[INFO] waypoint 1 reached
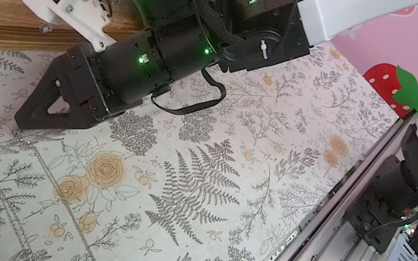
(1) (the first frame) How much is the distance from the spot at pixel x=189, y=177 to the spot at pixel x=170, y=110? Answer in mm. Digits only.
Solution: 86
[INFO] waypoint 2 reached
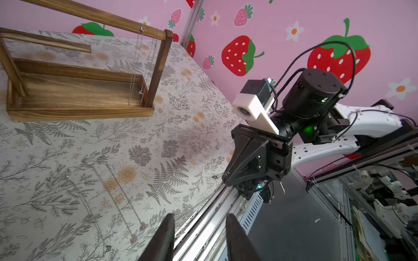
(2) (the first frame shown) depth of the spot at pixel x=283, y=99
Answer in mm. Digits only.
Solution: 588
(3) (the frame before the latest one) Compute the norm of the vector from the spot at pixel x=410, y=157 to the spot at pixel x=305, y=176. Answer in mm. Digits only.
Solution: 152
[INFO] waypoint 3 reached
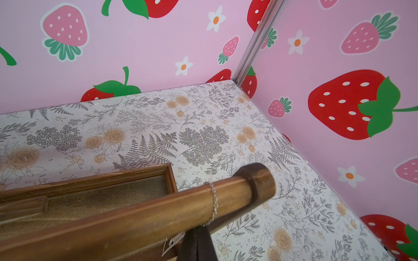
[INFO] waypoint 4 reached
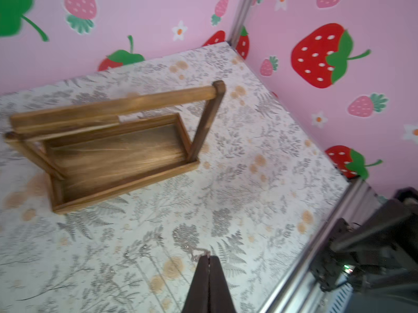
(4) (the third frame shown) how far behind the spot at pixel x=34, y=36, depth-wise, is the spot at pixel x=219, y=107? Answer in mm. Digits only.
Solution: 254
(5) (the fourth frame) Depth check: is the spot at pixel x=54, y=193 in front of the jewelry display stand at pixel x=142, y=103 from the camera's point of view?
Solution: No.
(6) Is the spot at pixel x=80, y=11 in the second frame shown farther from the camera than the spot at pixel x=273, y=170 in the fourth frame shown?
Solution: No.
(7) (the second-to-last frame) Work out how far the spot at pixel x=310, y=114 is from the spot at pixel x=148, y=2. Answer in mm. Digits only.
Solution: 523
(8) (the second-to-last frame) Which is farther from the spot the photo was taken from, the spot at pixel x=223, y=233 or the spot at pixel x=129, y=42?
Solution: spot at pixel x=129, y=42
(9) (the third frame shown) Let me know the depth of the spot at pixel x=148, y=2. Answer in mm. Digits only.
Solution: 334
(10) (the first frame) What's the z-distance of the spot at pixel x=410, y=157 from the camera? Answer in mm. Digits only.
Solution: 482
